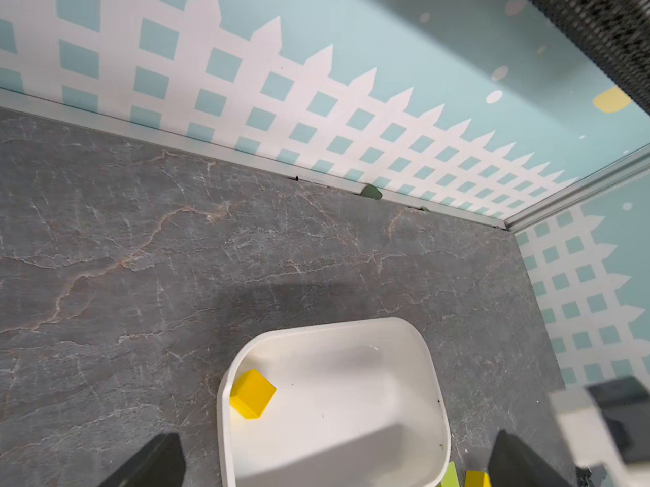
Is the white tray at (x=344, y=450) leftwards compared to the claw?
No

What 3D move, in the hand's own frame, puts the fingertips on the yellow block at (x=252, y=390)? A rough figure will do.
Left by 7 centimeters / down by 15 centimeters / forward by 16 centimeters

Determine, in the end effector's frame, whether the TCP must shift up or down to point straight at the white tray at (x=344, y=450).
Down

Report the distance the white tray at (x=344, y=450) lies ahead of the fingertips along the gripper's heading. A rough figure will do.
18 centimeters

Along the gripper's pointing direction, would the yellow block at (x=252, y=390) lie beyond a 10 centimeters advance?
Yes

